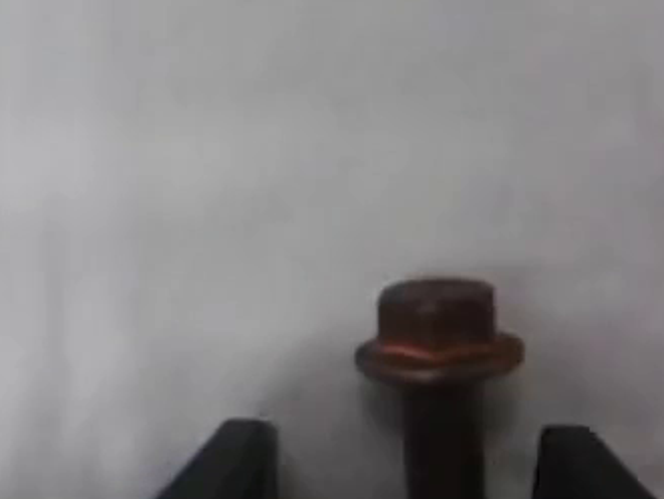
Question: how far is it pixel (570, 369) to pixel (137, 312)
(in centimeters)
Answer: roughly 5.8 cm

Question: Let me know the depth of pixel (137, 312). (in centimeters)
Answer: roughly 13.0 cm

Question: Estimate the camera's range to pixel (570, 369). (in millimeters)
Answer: roughly 134 mm

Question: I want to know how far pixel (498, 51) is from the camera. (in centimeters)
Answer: roughly 13.2 cm

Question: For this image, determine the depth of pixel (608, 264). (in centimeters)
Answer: roughly 13.4 cm

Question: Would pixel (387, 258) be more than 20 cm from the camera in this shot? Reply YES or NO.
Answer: NO

